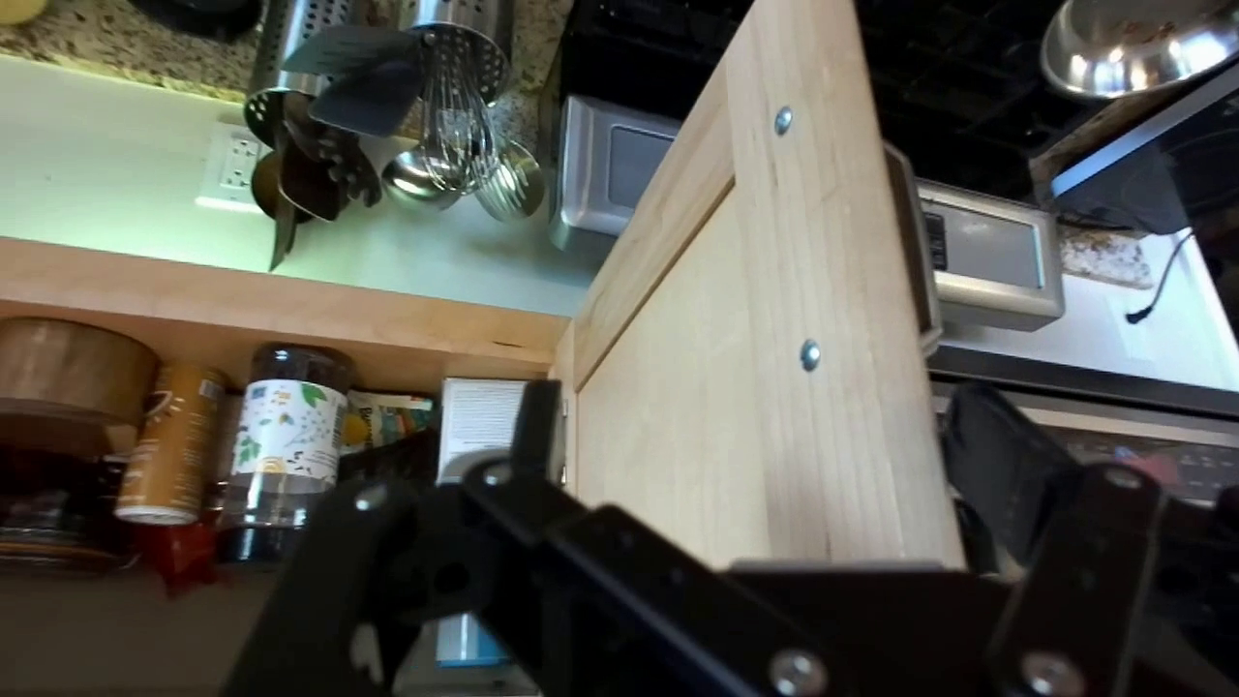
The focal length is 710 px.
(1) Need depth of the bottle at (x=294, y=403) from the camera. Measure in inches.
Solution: 18.7 in or so.
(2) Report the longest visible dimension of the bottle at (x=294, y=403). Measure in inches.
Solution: close to 5.6 in
